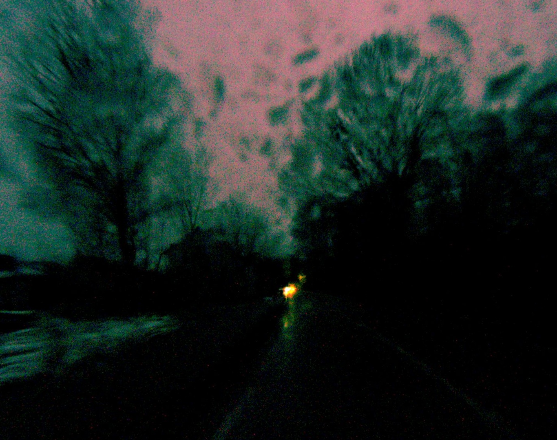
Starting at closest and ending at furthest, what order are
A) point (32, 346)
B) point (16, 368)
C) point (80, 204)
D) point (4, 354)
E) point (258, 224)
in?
point (16, 368) < point (4, 354) < point (32, 346) < point (80, 204) < point (258, 224)

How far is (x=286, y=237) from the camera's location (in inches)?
1878

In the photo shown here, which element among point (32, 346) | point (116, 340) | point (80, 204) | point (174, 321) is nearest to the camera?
point (32, 346)

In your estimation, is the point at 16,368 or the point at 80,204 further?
the point at 80,204

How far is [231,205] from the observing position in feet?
156

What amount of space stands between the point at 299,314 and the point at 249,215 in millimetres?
24392

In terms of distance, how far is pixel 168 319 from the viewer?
17678 mm

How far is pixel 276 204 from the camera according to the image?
29209 mm

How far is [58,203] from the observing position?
21.1 meters

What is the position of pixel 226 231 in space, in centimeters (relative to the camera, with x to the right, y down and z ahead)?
(-649, 164, 4746)

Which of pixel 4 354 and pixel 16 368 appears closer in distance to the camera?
pixel 16 368

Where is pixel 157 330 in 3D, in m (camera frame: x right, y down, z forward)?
(-4.83, 4.37, 15.08)

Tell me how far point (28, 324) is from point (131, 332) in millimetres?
8753

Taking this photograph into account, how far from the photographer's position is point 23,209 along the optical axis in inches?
899

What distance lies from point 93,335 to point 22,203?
44.1ft

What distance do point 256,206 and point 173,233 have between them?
34.4 feet

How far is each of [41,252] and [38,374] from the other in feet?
47.2

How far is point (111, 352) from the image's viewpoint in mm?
9363

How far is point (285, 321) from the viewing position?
17.3 m

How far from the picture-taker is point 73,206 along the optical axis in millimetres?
21460

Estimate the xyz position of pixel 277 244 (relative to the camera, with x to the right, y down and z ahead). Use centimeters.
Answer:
(-46, 314, 4718)

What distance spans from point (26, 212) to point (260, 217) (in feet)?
77.0

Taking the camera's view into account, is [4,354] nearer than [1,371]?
No
